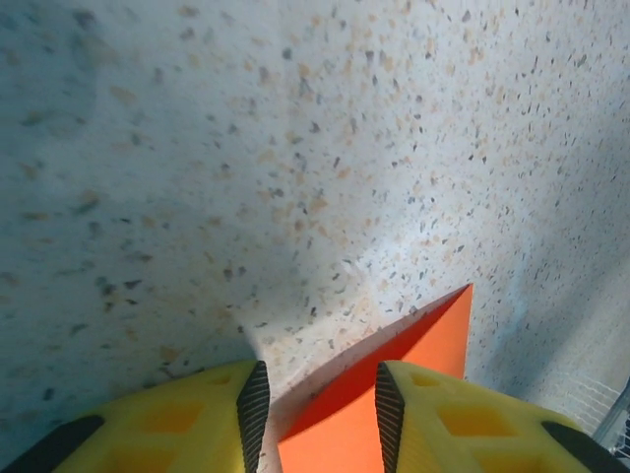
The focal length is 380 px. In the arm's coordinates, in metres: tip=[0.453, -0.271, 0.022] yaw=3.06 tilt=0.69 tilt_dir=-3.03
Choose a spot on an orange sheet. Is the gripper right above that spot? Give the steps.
Orange sheet: at (333, 438)
Spot straight below the gripper: (297, 357)
Offset right in the picture ≈ 0.011 m
Offset up in the picture ≈ -0.034 m
Picture right, in the arm's axes = (cos(yaw), sin(yaw)) = (cos(3.06), sin(3.06)) = (-0.997, 0.082)
Picture up, in the arm's axes = (-sin(yaw), cos(yaw)) = (-0.082, -0.997)
Move = offset right × picture right + offset up × picture up = 0.011 × (-0.997, 0.082) + (-0.034) × (-0.082, -0.997) = (-0.008, 0.035) m
Goal = tip + move = (0.453, -0.271) + (-0.008, 0.035) = (0.445, -0.236) m
Length of the move = √((-0.008)² + 0.035²) = 0.036 m
Lined up (within 0.02 m)? 0.036 ≥ 0.02, so no
